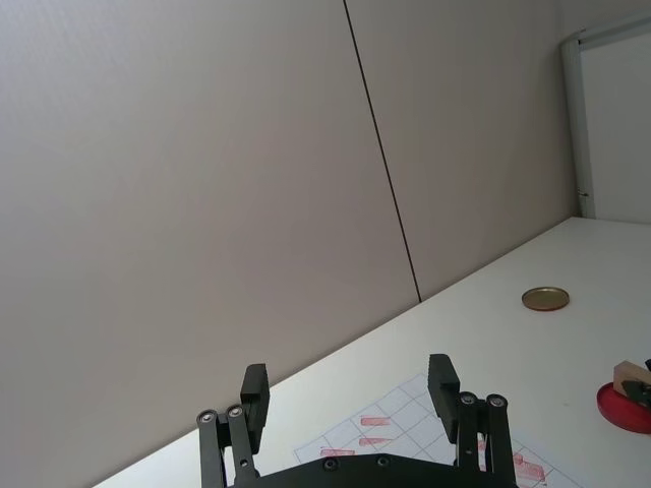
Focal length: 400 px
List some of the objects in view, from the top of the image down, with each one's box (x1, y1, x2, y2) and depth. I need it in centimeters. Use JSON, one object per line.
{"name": "gold metal lid", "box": [522, 287, 570, 311], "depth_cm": 62.4}
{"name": "wooden block", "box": [613, 361, 651, 395], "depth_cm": 39.5}
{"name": "white grid paper", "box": [294, 374, 582, 488], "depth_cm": 44.4}
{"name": "red round lid", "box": [596, 382, 651, 434], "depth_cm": 38.7}

